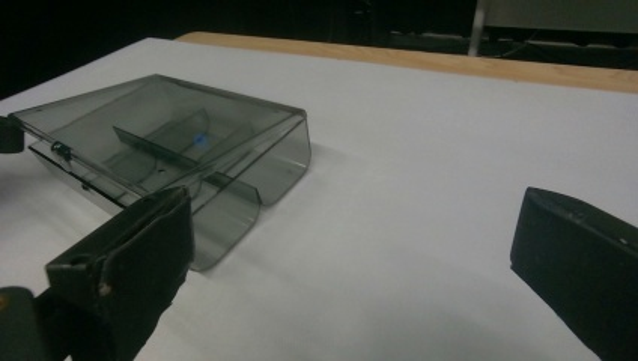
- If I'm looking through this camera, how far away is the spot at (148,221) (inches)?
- approximately 2.6 inches
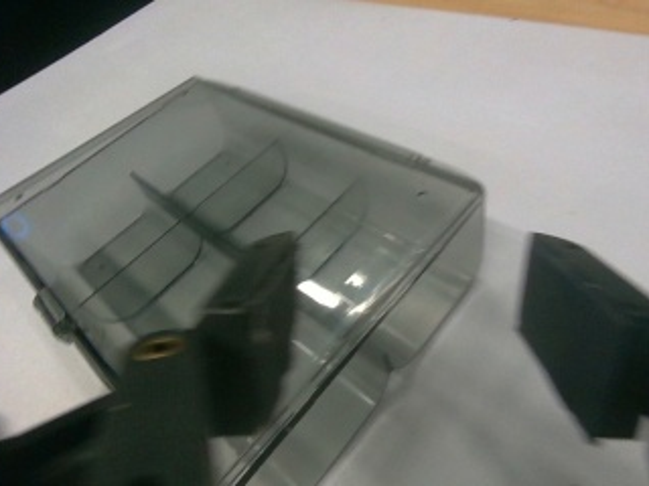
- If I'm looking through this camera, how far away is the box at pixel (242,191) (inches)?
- approximately 9.9 inches
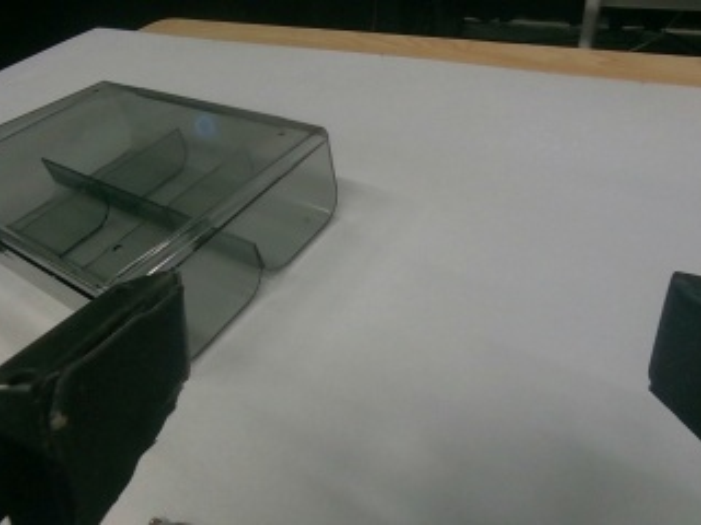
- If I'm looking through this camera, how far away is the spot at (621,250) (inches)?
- approximately 8.3 inches
